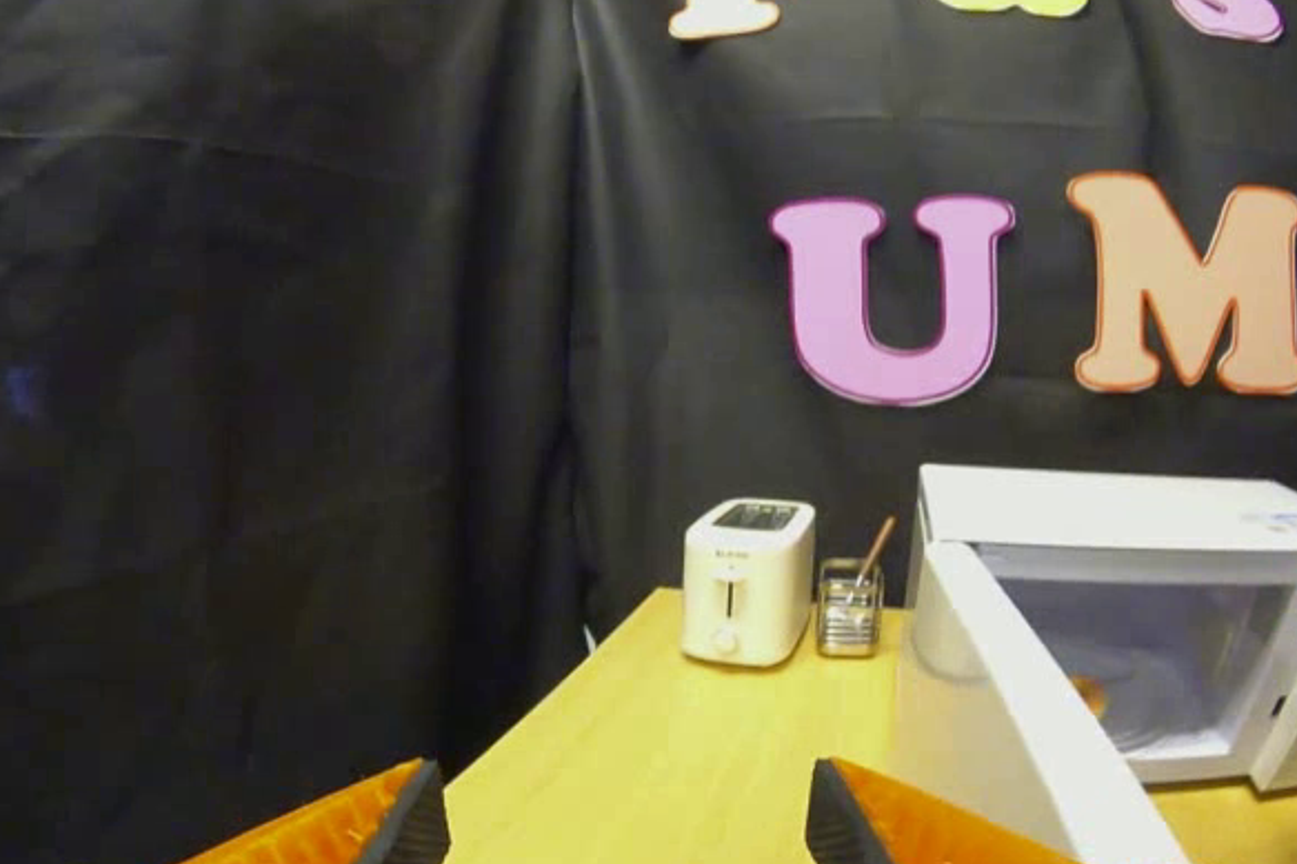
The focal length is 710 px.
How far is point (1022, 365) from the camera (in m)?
0.79
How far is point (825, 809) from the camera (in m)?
0.13
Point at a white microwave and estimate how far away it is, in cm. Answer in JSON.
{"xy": [1144, 538], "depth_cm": 39.9}
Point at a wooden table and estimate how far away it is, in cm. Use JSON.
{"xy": [634, 849], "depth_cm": 44.0}
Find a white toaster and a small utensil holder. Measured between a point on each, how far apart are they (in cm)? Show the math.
White toaster: at (749, 580), depth ≈ 69.9 cm
Small utensil holder: at (851, 607), depth ≈ 74.7 cm
Gap in the image plane ≈ 13.4 cm
Depth gap = 74.7 - 69.9 = 4.8 cm
Total distance = √(gap in the image plane² + depth gap²) = √(13.4² + 4.8²) = 14.2 cm
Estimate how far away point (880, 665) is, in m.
0.72
